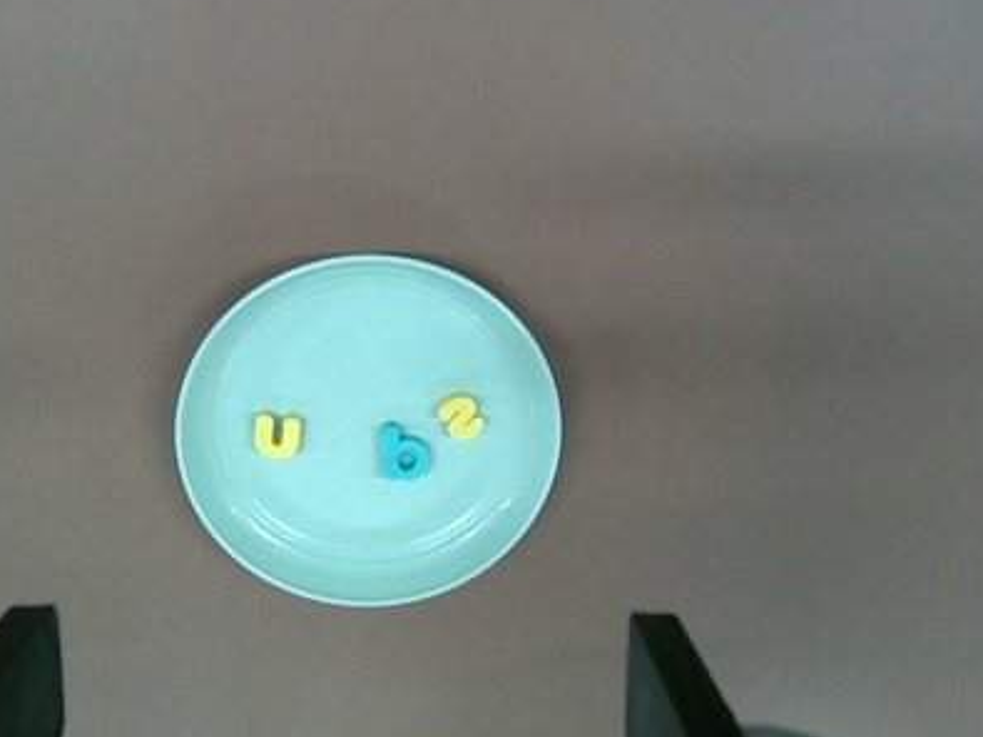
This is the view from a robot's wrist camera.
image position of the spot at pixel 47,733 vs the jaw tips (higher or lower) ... lower
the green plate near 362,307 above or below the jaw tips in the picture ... above
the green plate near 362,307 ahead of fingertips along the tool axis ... 33 cm
